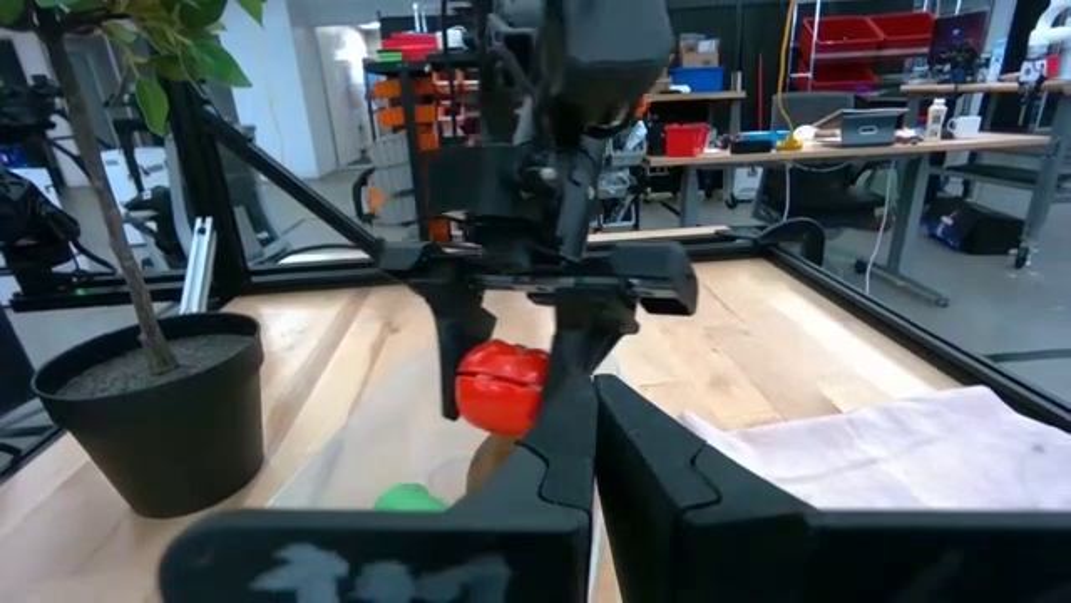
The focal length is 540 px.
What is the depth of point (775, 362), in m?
0.479
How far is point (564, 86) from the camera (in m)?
0.252
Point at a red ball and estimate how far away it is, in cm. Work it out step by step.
Pixel: (499, 377)
Endpoints: (488, 430), (509, 344)
Size in the image = sqrt((509 - 488)**2 + (430 - 344)**2) = 89 px
Real size ~ 4.5 cm
Depth = focal length * real size / size in the image = 540 * 4.5 / 89 = 27.3 cm
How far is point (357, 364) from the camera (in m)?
0.521
